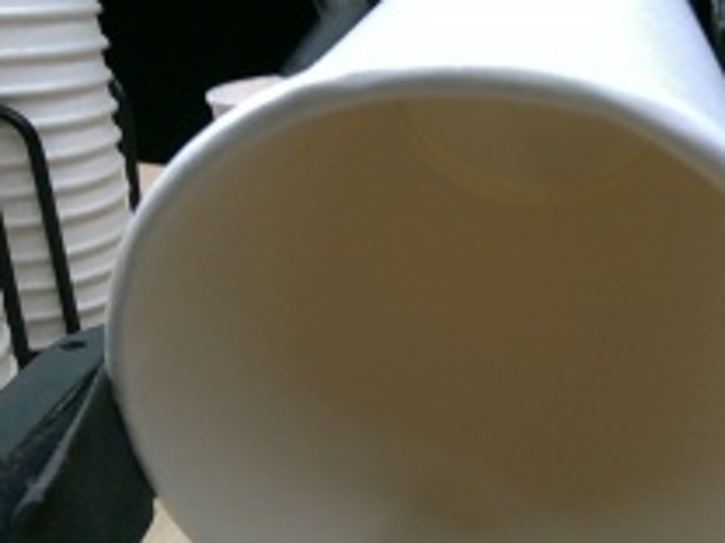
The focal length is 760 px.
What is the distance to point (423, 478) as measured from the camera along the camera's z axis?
99mm

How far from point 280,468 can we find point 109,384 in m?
0.02

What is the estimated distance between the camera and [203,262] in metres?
0.08

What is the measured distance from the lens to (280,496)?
0.296ft

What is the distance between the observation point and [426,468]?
3.92 inches

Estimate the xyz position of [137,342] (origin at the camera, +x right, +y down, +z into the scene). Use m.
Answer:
(-0.022, 0.007, 0.076)

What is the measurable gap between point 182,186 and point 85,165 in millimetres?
294

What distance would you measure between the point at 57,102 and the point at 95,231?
0.06 m

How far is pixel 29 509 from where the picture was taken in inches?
2.60

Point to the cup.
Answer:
(486, 342)

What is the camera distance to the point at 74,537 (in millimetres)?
73

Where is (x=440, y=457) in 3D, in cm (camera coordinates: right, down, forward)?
(1.1, 2.5, 10.1)

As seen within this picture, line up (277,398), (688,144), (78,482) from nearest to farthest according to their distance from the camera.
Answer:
1. (688,144)
2. (78,482)
3. (277,398)

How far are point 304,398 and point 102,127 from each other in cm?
28.1

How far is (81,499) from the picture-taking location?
0.242ft

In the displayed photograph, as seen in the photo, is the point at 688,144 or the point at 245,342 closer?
the point at 688,144

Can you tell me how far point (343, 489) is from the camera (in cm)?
9.5

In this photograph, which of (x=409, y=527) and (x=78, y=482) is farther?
(x=409, y=527)
